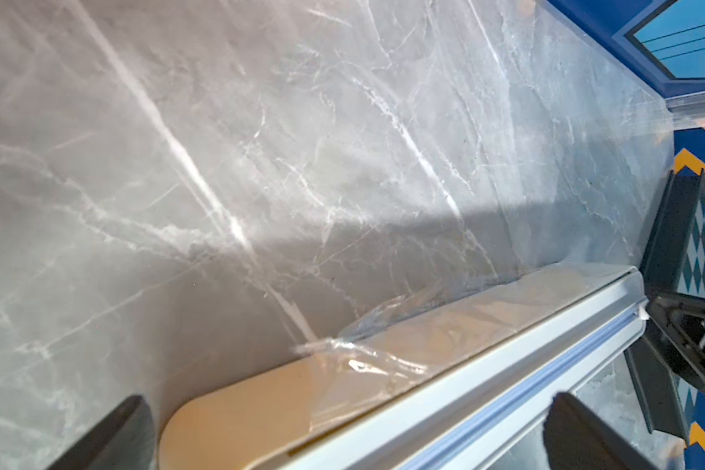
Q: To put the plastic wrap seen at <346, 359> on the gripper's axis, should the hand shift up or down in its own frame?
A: Down.
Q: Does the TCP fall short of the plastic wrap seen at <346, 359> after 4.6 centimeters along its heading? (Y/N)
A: Y.
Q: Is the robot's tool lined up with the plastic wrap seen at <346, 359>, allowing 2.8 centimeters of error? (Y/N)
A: N.
